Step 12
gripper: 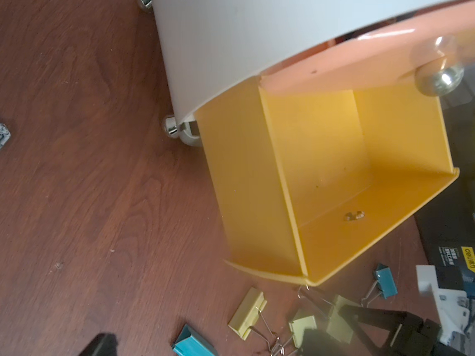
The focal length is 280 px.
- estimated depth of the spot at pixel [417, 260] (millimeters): 593
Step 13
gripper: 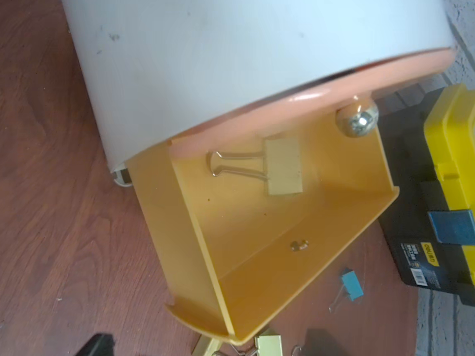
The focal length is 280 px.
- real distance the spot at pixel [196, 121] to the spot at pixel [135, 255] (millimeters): 220
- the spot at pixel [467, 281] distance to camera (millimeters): 537
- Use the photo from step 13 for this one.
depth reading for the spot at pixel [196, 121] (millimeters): 112
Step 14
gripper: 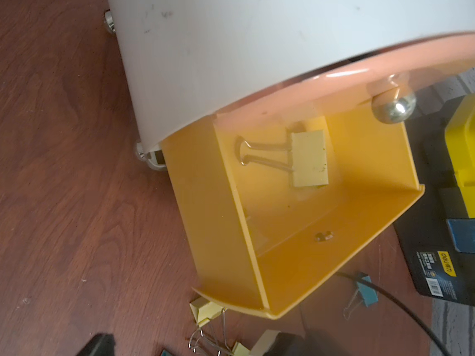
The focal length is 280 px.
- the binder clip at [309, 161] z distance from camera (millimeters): 269
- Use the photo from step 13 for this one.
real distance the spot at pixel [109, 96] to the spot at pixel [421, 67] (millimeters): 147
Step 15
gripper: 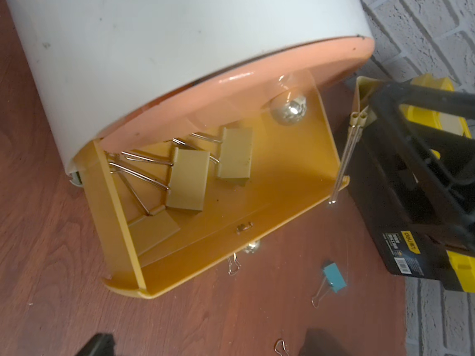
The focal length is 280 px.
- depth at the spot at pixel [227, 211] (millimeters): 273
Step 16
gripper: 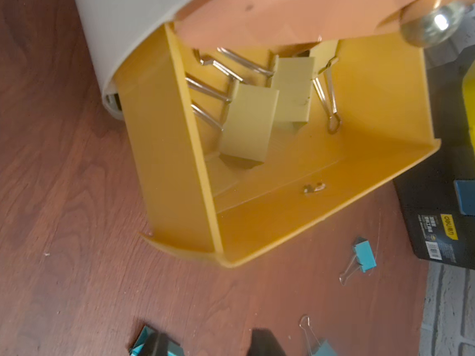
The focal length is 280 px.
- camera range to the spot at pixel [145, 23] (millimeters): 93
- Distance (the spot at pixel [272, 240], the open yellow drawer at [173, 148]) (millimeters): 61
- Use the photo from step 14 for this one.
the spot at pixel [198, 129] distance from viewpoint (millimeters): 152
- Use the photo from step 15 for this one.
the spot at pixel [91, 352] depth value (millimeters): 76
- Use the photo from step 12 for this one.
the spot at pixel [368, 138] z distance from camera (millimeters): 313
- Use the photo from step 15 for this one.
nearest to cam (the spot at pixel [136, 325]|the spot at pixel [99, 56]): spot at pixel [99, 56]
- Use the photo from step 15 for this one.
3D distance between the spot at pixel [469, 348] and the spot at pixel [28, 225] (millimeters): 819
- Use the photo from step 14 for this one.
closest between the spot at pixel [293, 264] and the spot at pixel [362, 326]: spot at pixel [293, 264]
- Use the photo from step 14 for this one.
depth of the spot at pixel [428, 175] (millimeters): 501
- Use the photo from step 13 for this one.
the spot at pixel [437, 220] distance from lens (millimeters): 514
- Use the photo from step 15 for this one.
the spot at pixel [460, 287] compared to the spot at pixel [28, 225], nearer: spot at pixel [28, 225]
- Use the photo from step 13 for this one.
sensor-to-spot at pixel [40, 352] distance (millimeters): 226
